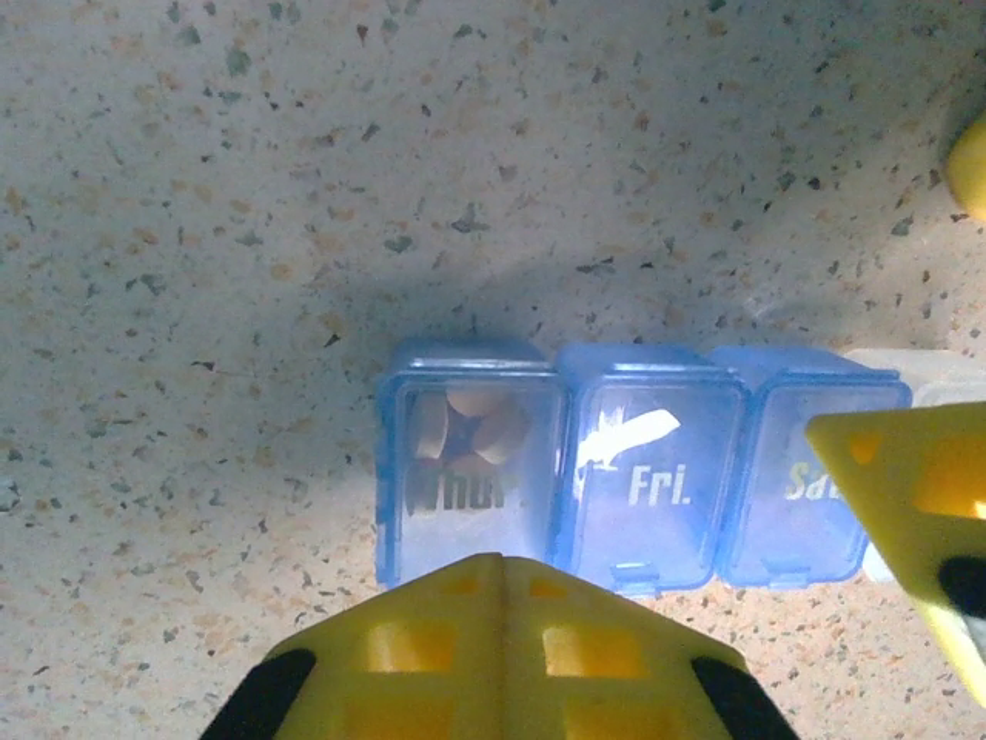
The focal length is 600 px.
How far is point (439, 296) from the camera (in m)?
0.103
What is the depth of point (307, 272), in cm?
9.9
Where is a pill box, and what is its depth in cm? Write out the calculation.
Position in the image: (655, 409)
Edge pixels: (564, 468), (729, 471)
Apparent size = √((729 - 564)² + (471 - 468)²) = 165 px
True size ≈ 2.7 cm
Distance = focal length · true size / apparent size = 600 · 2.7 / 165 = 9.8 cm
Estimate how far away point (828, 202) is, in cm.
10.8
